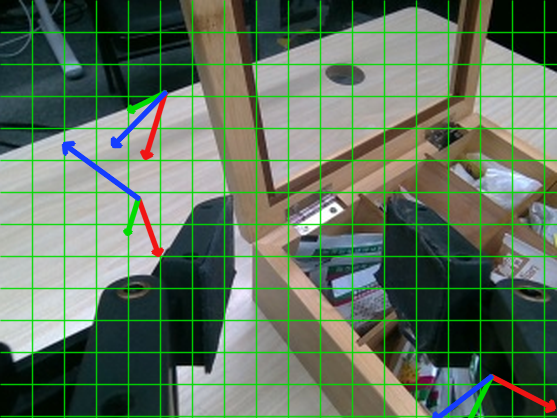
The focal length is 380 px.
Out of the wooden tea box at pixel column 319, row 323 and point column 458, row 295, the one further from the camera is the wooden tea box at pixel column 319, row 323.
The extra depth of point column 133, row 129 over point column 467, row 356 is 311 millimetres.
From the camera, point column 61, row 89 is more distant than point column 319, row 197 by 1202 millimetres.
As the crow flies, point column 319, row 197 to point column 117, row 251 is 168 millimetres.
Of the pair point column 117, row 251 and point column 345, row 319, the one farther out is point column 117, row 251.
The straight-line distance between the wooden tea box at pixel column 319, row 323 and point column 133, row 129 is 297 millimetres.
